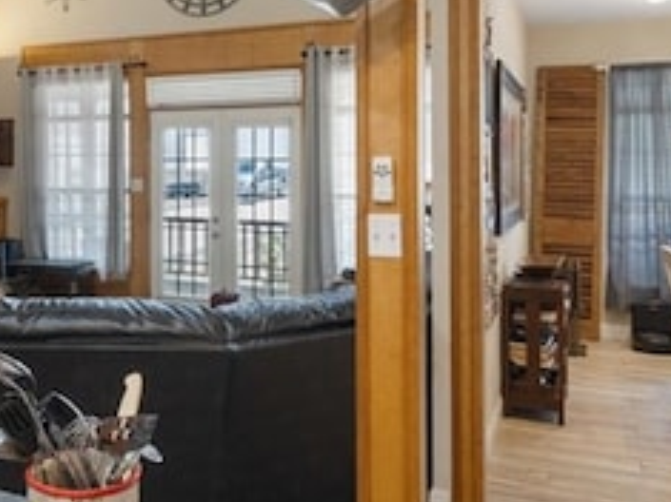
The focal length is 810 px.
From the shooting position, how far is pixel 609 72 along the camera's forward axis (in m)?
7.24

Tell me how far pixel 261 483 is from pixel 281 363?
1.47ft

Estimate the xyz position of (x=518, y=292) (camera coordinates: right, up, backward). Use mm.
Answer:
(973, -226, -4932)

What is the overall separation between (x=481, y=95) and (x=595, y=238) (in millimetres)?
4214

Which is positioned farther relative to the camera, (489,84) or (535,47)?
(535,47)

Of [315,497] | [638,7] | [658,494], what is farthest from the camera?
[638,7]

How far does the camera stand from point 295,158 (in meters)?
6.85

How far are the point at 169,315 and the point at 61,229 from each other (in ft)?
16.9

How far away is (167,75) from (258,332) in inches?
191

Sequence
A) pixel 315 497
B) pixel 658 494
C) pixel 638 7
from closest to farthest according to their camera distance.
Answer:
pixel 315 497 < pixel 658 494 < pixel 638 7

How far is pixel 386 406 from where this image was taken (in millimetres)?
2336

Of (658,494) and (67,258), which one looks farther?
(67,258)

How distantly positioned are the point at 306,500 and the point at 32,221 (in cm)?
530

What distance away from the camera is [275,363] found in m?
2.75

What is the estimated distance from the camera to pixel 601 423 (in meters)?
5.01

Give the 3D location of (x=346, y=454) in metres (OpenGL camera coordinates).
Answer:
(0.01, -0.75, -3.10)

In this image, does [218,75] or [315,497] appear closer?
[315,497]

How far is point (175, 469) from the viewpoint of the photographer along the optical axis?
9.00 feet

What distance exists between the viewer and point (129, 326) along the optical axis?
2.63 m

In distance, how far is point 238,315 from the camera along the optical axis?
274 centimetres

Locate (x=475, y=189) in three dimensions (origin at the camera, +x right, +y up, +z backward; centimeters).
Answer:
(53, 26, -348)

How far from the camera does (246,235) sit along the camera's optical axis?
23.2 ft

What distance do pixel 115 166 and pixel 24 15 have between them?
6.26ft
